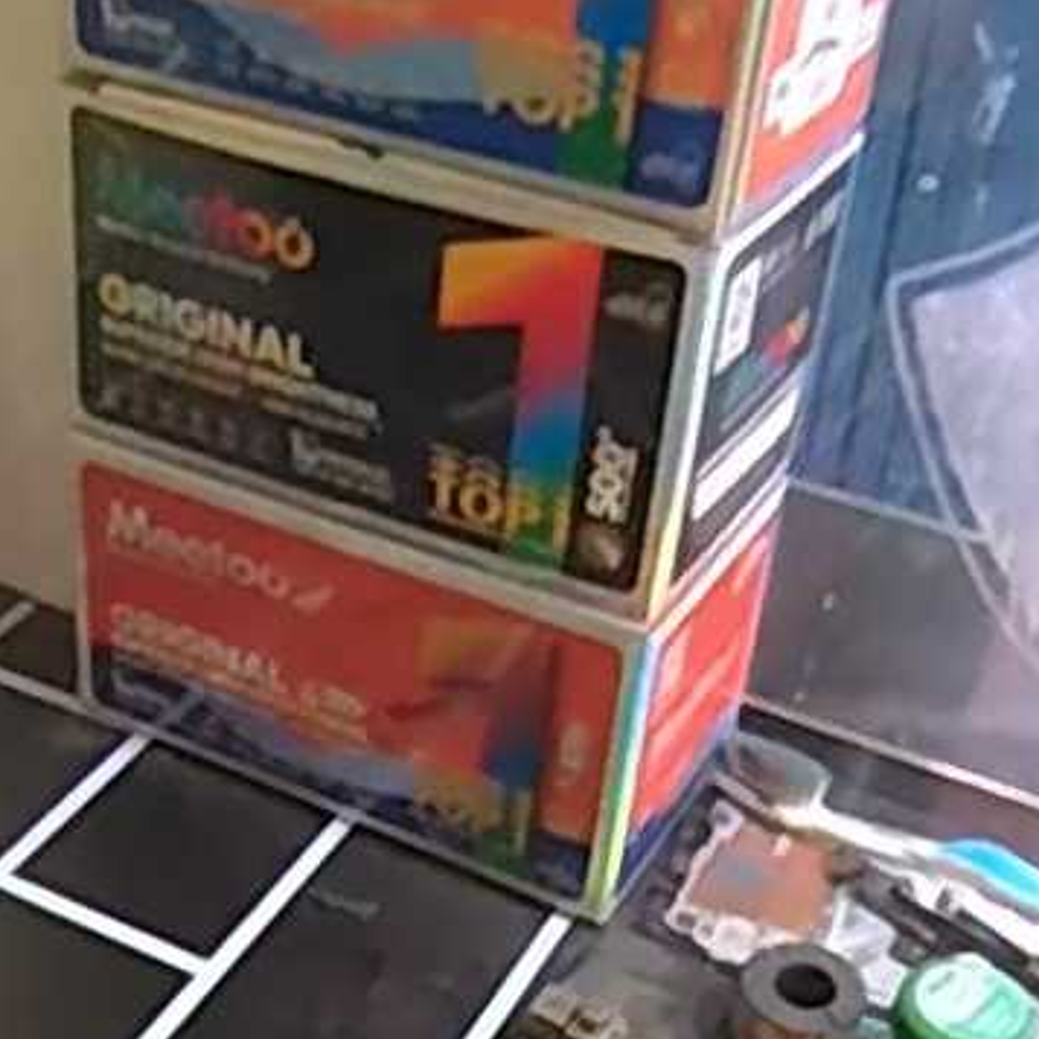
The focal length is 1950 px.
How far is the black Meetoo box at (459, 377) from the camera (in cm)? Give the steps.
Endpoints: (72, 311), (806, 382)
Actual size ≈ 18.7 cm
Size in the image = √((806 − 72)² + (382 − 311)²) = 737 px
Distance = focal length × actual size / size in the image = 1950 × 18.7 / 737 = 49.5 cm
